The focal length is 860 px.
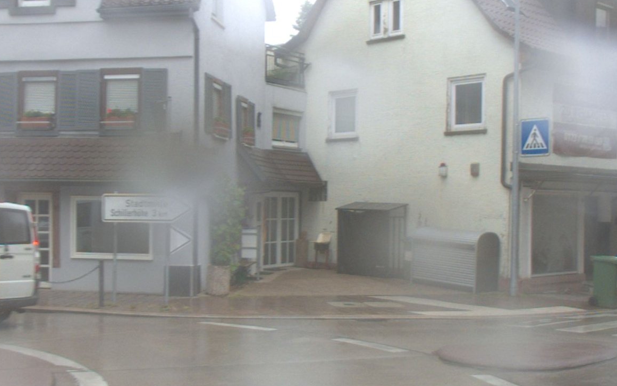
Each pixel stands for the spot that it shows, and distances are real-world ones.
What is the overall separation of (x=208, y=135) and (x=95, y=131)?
2358 millimetres

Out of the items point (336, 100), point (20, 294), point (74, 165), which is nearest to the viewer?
point (20, 294)

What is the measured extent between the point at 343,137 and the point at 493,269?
256 inches

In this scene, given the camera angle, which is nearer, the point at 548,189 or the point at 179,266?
the point at 179,266

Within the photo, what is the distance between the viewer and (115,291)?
1780 cm

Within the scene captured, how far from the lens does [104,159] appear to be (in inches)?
628

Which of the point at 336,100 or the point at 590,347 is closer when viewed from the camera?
the point at 590,347

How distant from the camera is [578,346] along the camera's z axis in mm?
11075

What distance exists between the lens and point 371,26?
943 inches

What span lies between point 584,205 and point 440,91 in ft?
20.6

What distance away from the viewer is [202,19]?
17.9 metres

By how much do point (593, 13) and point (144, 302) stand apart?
14.5 m

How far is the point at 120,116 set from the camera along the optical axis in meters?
17.6

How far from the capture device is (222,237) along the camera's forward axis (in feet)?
61.8

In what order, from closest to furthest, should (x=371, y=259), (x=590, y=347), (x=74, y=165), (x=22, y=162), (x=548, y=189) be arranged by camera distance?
(x=590, y=347) < (x=74, y=165) < (x=22, y=162) < (x=548, y=189) < (x=371, y=259)

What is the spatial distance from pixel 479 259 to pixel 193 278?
679 centimetres

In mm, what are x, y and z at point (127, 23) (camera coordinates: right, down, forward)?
(-3759, -3355, 17722)

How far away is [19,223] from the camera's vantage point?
13.3 meters

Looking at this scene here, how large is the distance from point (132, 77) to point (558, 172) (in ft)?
31.8

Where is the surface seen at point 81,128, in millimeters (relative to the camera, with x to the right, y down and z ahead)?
(-4209, -1128, 15775)

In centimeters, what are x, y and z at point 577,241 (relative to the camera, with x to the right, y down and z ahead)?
(688, 118, 2221)

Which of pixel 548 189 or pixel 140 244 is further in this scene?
pixel 548 189

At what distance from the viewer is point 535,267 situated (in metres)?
20.4
